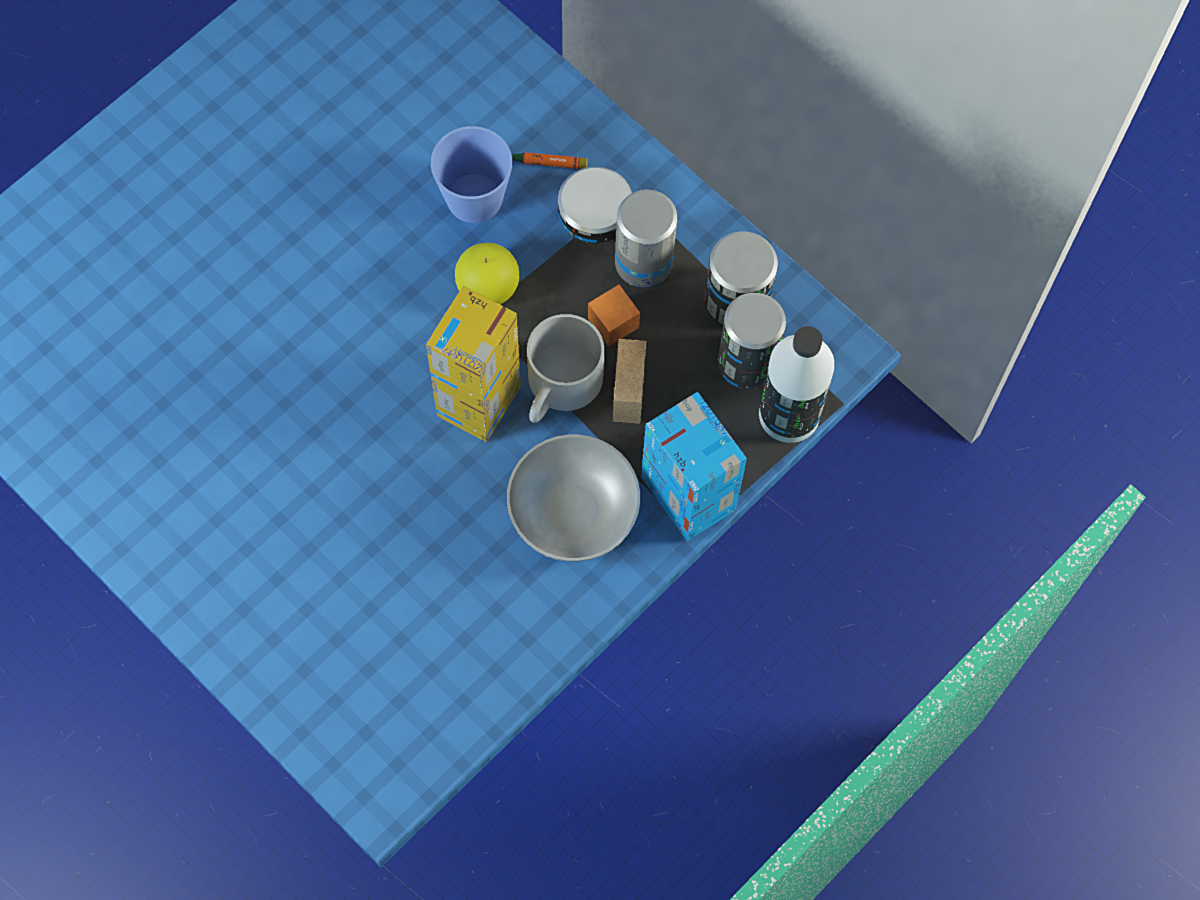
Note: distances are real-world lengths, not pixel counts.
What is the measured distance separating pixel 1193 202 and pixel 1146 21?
132.7 centimetres

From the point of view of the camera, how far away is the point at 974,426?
3393 millimetres

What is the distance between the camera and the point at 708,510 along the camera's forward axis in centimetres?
238.7

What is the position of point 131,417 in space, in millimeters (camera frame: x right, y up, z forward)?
(-520, 36, 2488)

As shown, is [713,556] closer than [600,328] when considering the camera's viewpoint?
No

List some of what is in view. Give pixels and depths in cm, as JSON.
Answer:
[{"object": "can", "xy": [645, 238], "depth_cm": 243.6}]

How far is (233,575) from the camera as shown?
2425 mm

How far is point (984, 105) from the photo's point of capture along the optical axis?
2.698m

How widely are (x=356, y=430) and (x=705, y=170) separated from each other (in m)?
1.154

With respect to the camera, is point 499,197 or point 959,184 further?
point 959,184

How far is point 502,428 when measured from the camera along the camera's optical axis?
248.8 centimetres

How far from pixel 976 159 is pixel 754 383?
0.523 m

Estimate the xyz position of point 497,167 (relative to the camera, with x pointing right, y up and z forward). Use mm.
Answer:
(-117, 323, 2561)

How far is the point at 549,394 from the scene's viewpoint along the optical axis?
2460 mm

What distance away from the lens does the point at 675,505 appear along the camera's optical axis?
2.399 metres

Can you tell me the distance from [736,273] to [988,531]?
1105 millimetres

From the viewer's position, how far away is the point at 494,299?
2.497 meters

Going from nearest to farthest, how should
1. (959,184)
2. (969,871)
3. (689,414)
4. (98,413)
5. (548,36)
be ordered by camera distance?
(689,414) → (98,413) → (959,184) → (969,871) → (548,36)
